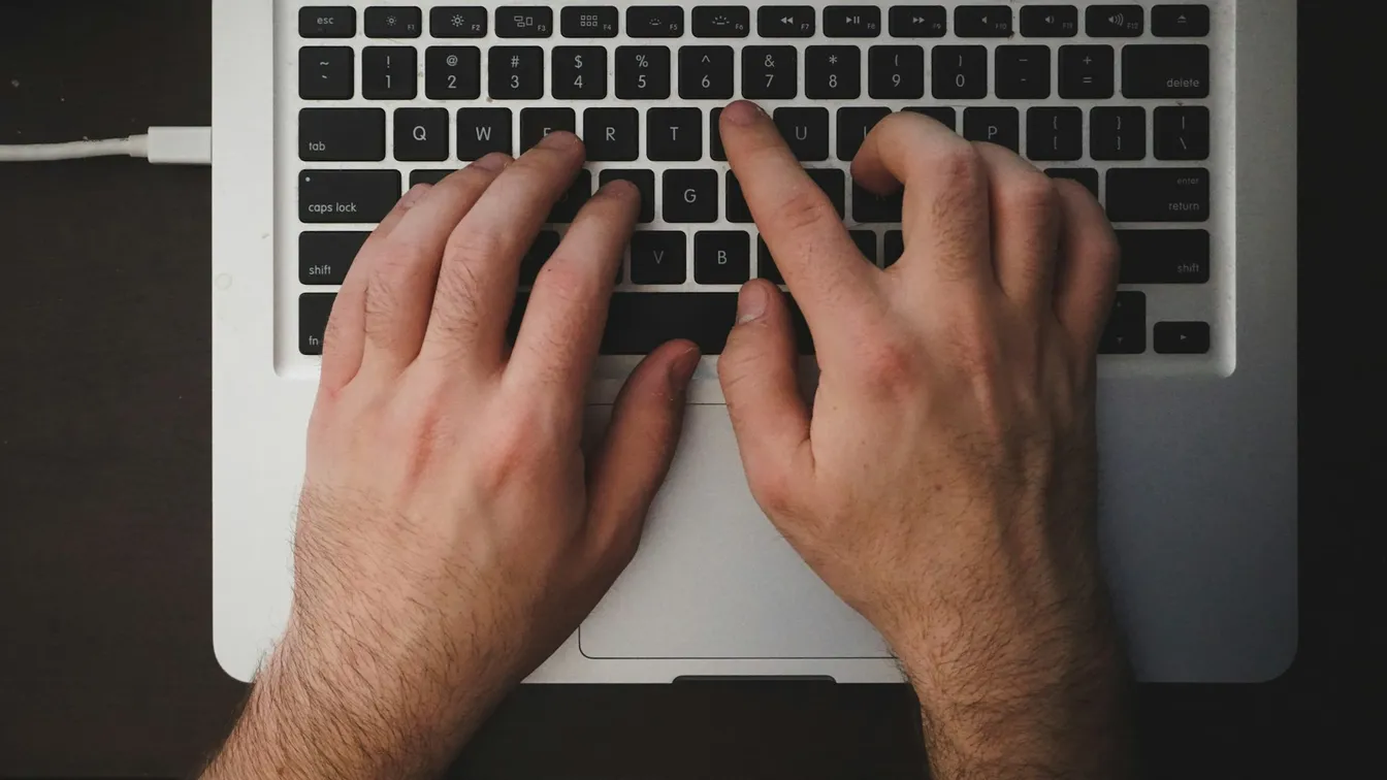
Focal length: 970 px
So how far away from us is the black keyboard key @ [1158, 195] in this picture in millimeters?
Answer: 287 millimetres
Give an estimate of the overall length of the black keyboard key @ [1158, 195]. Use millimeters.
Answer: 30 millimetres
